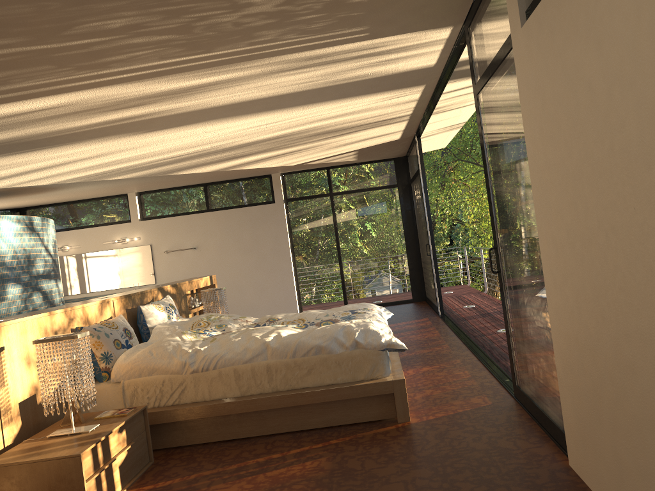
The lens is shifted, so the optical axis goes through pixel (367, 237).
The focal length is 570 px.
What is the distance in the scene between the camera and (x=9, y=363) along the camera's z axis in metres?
3.03

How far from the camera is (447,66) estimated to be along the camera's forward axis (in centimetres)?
466

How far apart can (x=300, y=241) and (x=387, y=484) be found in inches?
282

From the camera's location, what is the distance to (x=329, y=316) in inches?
176

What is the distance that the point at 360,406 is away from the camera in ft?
11.8

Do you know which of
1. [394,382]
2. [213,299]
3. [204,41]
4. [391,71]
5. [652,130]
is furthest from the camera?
[213,299]

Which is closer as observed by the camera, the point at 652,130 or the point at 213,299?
the point at 652,130

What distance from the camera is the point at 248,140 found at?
5177 millimetres

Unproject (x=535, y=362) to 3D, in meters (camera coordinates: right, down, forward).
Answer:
(0.92, 0.69, 3.09)

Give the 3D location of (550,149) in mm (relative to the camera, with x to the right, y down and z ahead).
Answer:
(744, -356, 2294)

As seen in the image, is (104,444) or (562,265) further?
(104,444)

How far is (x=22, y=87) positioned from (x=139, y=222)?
282 inches

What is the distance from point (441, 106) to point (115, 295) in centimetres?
385

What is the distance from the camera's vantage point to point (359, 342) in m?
3.63

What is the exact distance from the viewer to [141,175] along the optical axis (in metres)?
5.31

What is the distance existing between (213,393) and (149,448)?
18.7 inches

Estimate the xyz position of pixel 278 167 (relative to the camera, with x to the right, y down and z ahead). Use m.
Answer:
(-1.13, -0.89, 7.21)

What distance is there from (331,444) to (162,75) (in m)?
2.29

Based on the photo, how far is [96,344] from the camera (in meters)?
3.72

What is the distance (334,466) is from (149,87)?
2323 mm

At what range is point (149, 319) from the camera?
4.57 metres

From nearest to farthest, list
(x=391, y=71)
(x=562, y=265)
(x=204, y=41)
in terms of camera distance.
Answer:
(x=562, y=265) → (x=204, y=41) → (x=391, y=71)
